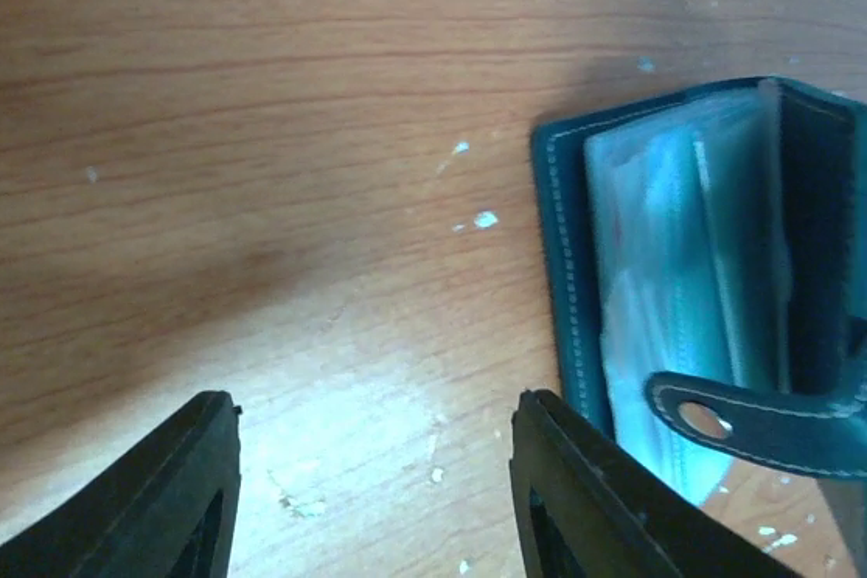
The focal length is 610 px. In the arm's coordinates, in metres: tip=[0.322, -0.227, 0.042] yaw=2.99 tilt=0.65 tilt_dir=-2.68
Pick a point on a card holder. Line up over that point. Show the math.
Card holder: at (807, 426)
Going straight down, the gripper lands at: (294, 373)
Offset right in the image ~ 0.073 m
Offset up in the image ~ -0.006 m
Image right, in the arm's axes = (cos(yaw), sin(yaw)) = (cos(2.99), sin(2.99)) = (-0.989, 0.151)
Image up, in the arm's axes = (-sin(yaw), cos(yaw)) = (-0.151, -0.989)
Move = offset right * image right + offset up * image up = 0.073 * (-0.989, 0.151) + (-0.006) * (-0.151, -0.989) = (-0.071, 0.017) m
New position = tip + move = (0.322, -0.227) + (-0.071, 0.017) = (0.251, -0.210) m
Length of the move = sqrt((-0.071)**2 + 0.017**2) = 0.073 m
Lined up to begin with (within 0.02 m)? 0.073 >= 0.02, so no
